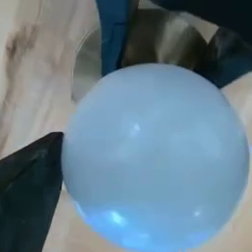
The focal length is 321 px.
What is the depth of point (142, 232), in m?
0.097
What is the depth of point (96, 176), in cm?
9.8
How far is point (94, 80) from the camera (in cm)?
23.0
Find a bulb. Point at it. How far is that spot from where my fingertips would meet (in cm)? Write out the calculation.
Where the fingertips would meet: pixel (167, 149), depth: about 10.9 cm
Bulb: pixel (157, 153), depth: about 9.6 cm
Ahead = object depth - fingertip depth = 9.6 - 10.9 = -1.3 cm
Right of the fingertips: about -0.4 cm
Down from the fingertips: about -0.1 cm
Distance = sqrt(ahead^2 + right^2 + down^2) = sqrt((-1.3)^2 + (-0.4)^2 + (-0.1)^2) = 1.4 cm
